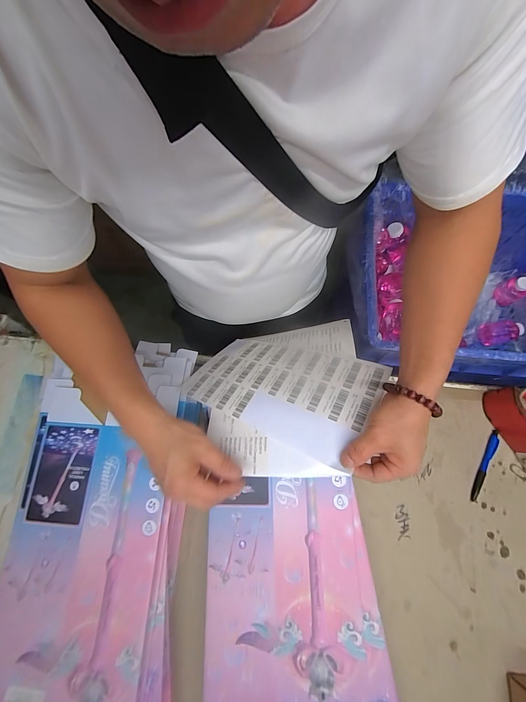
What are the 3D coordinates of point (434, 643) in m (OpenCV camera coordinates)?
(0.259, 0.440, 0.429)

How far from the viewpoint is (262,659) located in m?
0.358

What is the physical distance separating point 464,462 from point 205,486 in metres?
0.463

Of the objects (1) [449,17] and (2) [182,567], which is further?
(2) [182,567]

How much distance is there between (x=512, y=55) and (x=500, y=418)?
501 millimetres

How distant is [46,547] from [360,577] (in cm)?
43.3

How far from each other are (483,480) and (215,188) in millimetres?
601

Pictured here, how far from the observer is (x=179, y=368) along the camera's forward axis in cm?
47.7

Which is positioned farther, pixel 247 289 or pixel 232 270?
pixel 247 289

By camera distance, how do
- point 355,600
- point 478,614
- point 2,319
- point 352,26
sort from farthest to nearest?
point 2,319
point 478,614
point 355,600
point 352,26

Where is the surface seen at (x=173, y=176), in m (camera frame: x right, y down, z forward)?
(-0.066, -0.129, 0.210)

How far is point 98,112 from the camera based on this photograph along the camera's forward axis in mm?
161

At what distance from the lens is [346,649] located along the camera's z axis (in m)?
0.350

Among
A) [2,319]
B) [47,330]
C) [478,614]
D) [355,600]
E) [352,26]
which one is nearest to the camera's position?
[352,26]

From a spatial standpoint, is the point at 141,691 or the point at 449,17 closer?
the point at 449,17

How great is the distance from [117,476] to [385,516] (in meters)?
0.435

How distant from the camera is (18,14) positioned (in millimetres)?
130

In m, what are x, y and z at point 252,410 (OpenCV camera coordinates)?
(-0.015, 0.082, 0.389)

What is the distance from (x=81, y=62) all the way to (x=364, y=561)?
535 mm

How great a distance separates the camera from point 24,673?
14.34 inches

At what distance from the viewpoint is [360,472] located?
31.6cm

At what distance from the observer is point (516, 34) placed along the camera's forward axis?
167 mm

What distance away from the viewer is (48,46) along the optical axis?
0.452ft
